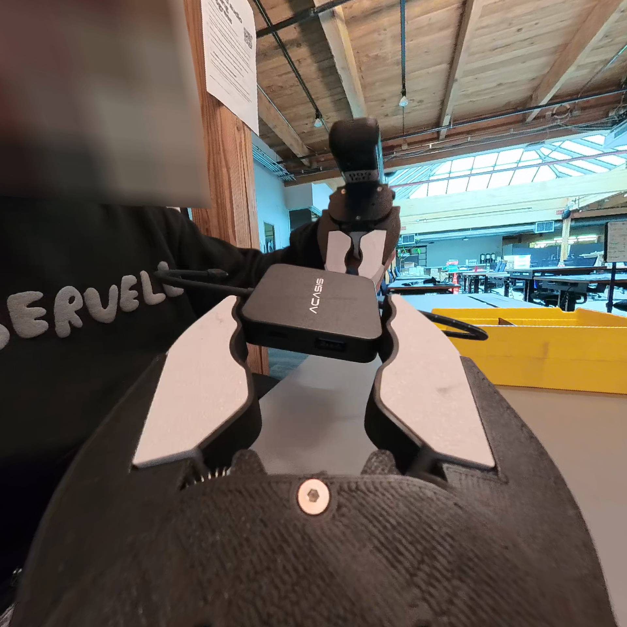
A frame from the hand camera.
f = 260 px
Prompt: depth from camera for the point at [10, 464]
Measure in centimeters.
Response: 20.6 centimeters

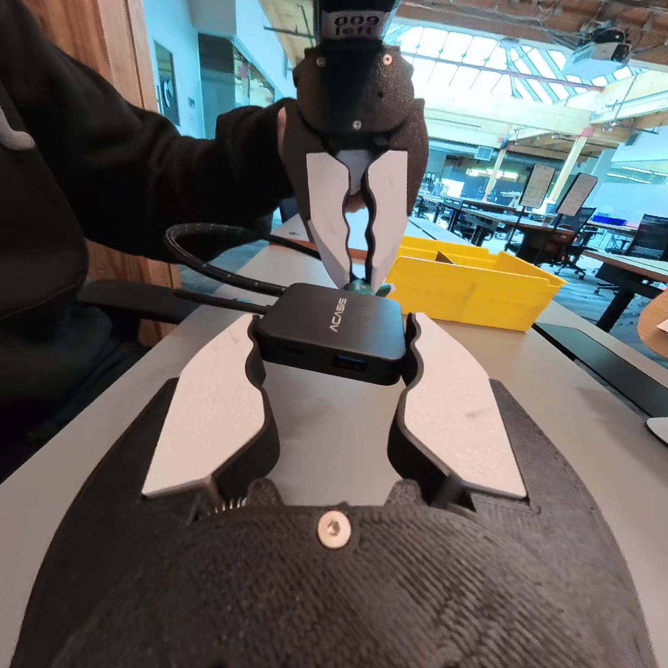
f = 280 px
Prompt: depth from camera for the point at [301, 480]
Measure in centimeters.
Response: 20.8 centimeters

